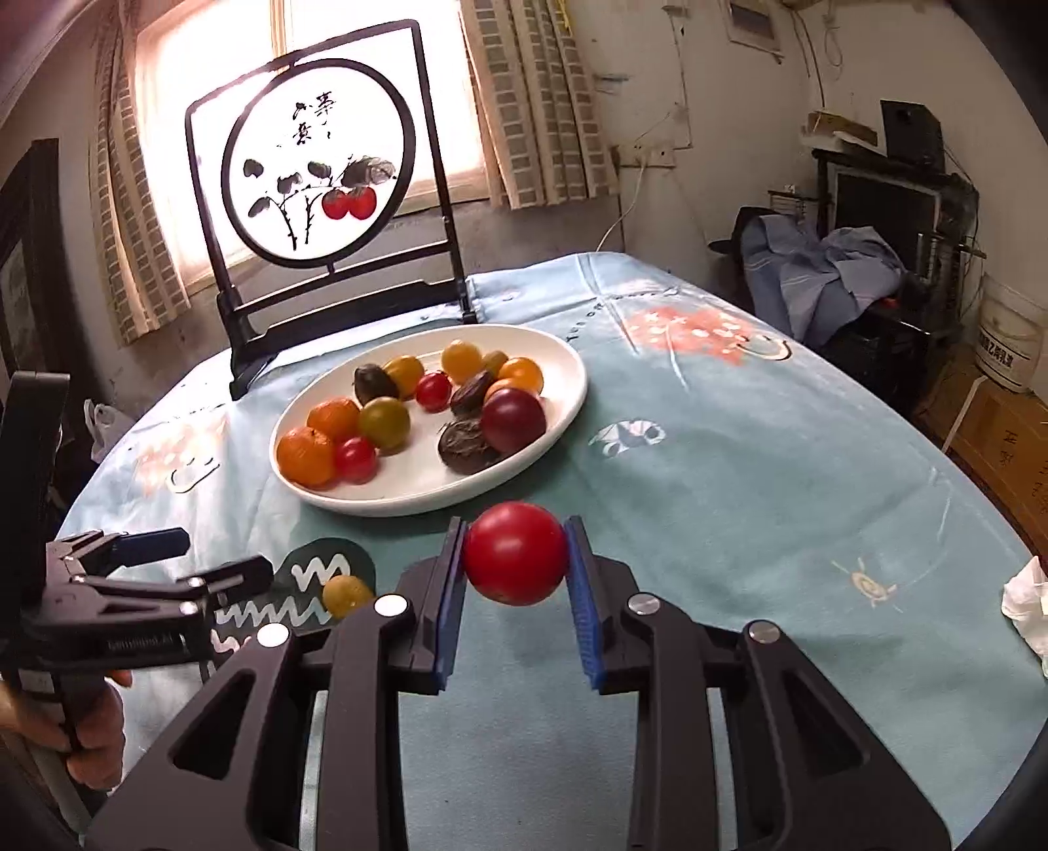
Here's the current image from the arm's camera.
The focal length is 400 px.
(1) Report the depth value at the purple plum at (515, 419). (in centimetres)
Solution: 23.0cm
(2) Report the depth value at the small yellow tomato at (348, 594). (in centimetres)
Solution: 17.5cm
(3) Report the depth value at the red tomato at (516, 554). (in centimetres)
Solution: 10.2cm
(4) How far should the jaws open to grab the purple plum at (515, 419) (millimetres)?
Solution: 38mm
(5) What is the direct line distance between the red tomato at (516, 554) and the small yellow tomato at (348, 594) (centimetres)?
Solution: 12.3cm
